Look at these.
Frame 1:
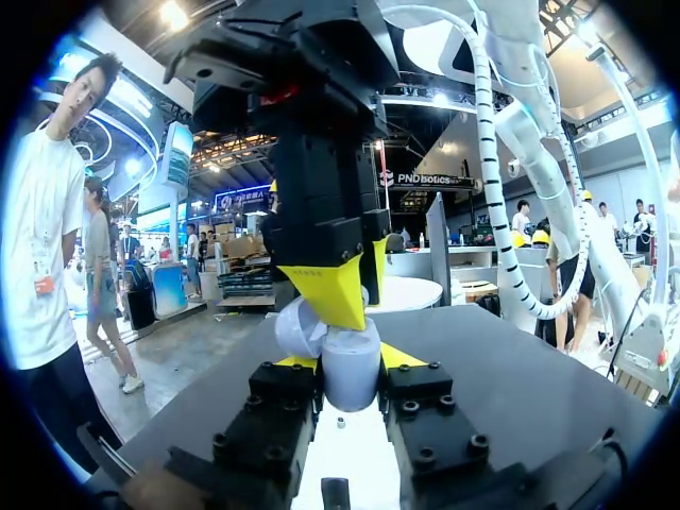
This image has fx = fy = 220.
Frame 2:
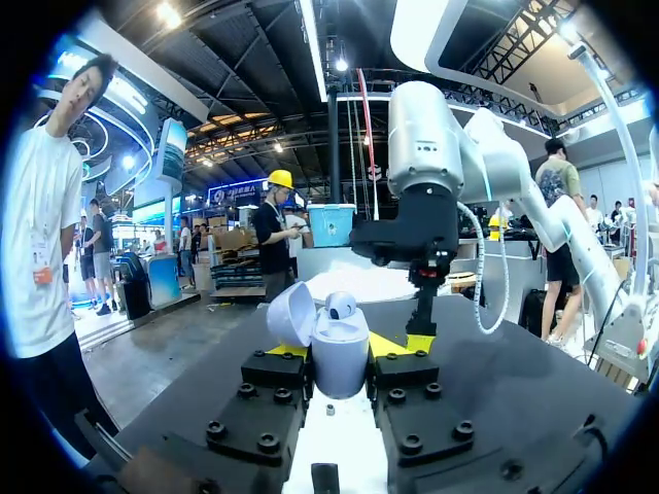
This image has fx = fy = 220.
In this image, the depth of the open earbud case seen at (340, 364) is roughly eight centimetres.
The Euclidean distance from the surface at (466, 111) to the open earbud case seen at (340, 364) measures four hundred forty-eight centimetres.
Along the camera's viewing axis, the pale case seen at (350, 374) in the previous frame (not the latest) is eight centimetres out.
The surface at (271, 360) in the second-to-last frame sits thirty-eight centimetres from the camera.
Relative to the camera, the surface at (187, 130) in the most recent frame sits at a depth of two hundred eighty centimetres.
